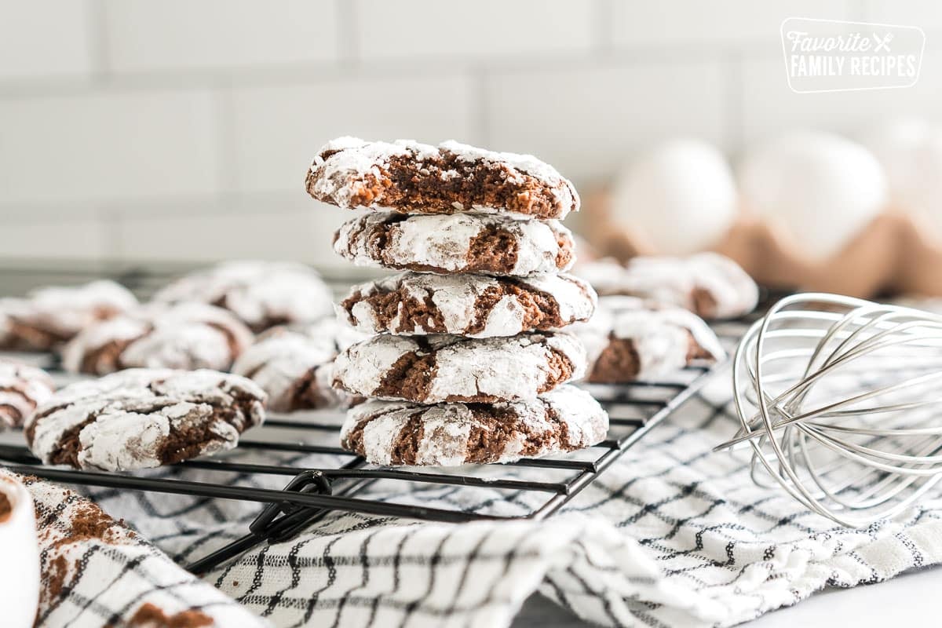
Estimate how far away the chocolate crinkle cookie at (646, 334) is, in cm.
49.2
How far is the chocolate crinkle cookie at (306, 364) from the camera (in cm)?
47.7
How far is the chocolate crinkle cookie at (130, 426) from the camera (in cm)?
42.5
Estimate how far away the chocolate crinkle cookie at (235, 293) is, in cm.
58.3
